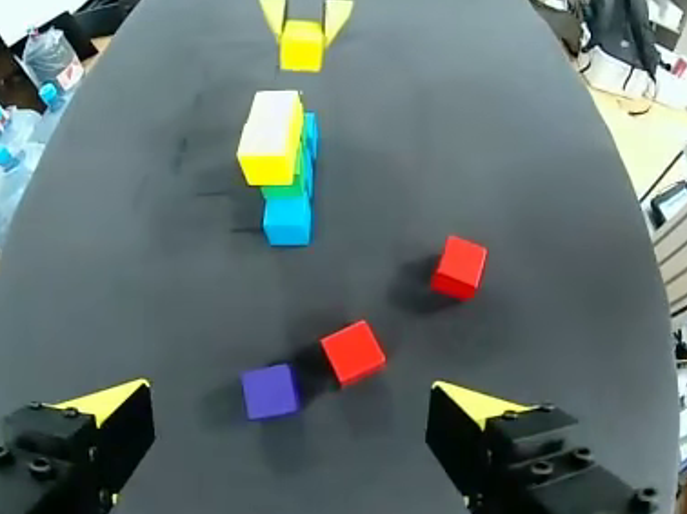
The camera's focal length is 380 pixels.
In image terms, the vertical direction the red cube near <353, 349> must move to reach the yellow cube near <273, 131> is up.
The purple cube near <268, 389> is offset from the blue cube near <284, 213>, in the camera's directions, by 0 in left, 4 in down and 2 in back.
